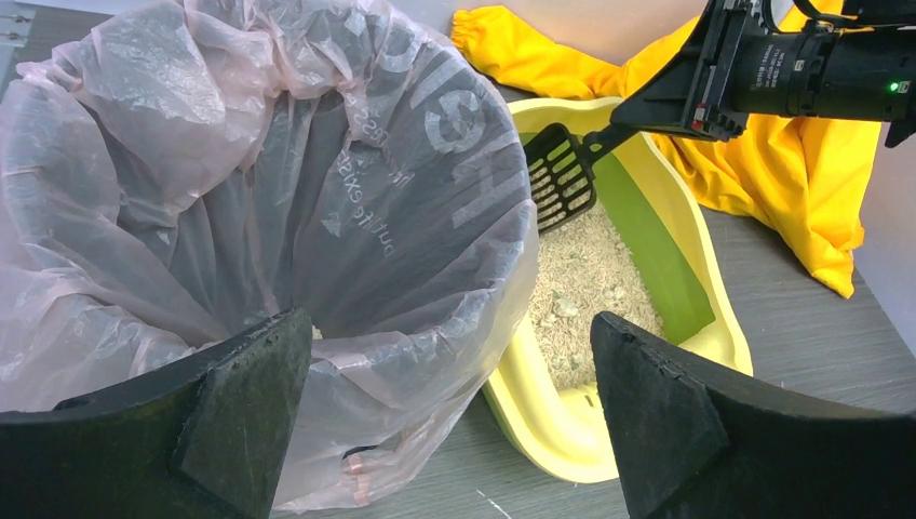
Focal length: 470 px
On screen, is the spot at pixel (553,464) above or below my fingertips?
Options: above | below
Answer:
below
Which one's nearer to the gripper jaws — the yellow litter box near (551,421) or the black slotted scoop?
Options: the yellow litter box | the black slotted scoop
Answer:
the yellow litter box
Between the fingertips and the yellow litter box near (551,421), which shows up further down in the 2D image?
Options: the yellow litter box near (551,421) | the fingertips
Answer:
the yellow litter box near (551,421)
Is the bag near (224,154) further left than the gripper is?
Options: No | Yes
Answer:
Yes
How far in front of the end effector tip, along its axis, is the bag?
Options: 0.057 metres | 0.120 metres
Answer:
0.120 metres
